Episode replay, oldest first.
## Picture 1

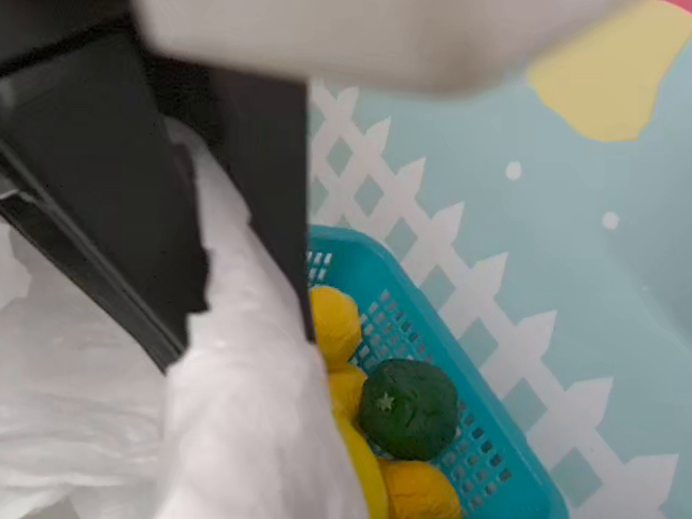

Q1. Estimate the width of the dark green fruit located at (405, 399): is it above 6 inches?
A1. nope

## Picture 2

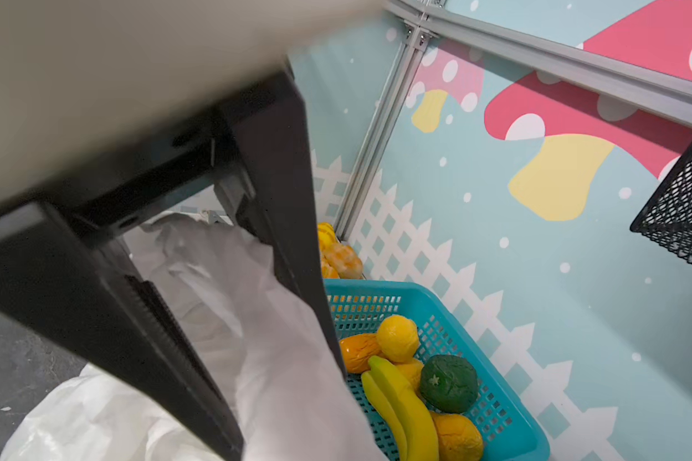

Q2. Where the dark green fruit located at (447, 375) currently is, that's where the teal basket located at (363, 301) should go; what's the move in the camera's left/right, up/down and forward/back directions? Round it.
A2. 4 inches to the right; 3 inches down; 3 inches back

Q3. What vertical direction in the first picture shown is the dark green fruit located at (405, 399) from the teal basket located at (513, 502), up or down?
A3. up

